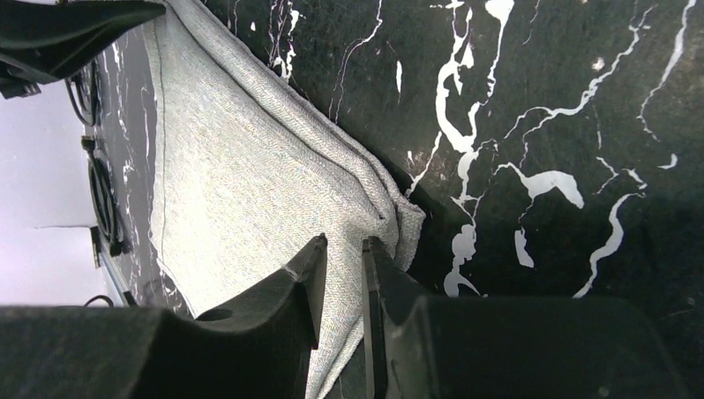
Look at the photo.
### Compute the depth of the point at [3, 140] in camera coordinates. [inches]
22.8 inches

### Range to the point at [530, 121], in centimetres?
10.1 centimetres

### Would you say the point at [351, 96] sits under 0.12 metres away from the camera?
no

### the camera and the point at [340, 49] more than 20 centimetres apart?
no

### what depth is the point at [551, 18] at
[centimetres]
9.2 centimetres

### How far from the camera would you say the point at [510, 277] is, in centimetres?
11.3 centimetres

